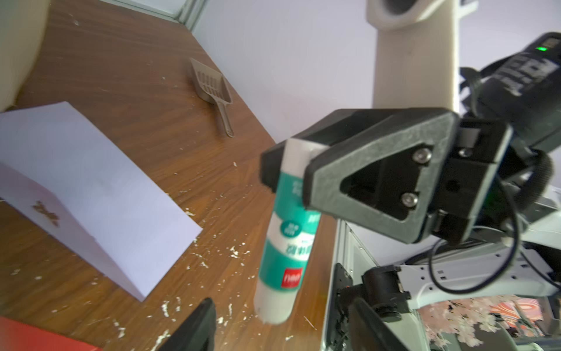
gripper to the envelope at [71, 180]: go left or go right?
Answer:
Left
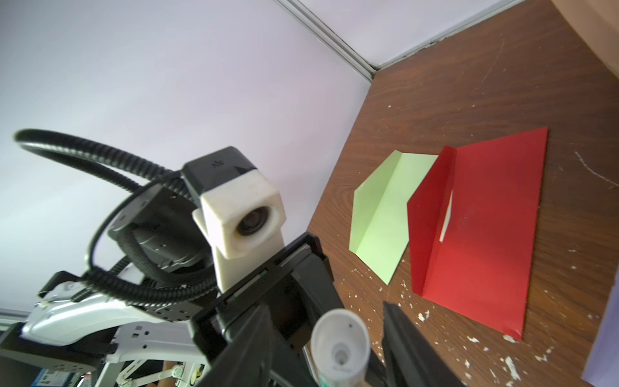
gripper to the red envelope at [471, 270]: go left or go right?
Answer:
Right
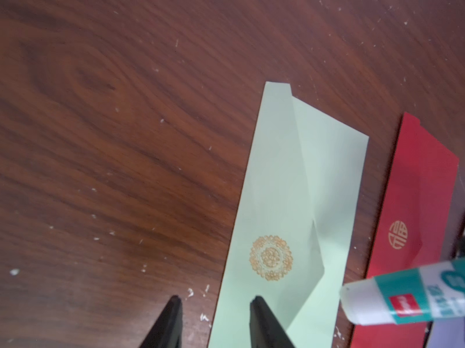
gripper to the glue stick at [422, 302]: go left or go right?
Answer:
Right
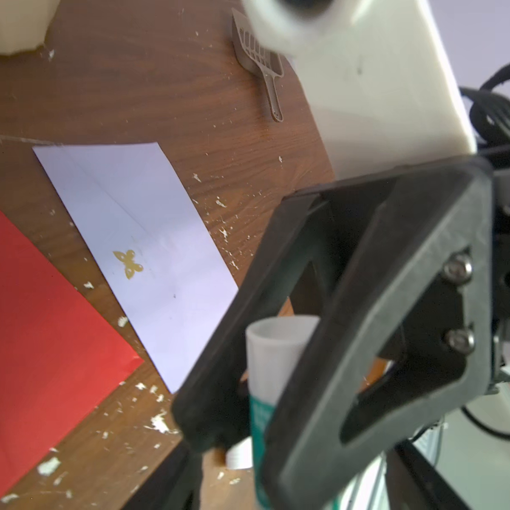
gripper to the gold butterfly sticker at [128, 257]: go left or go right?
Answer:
Left
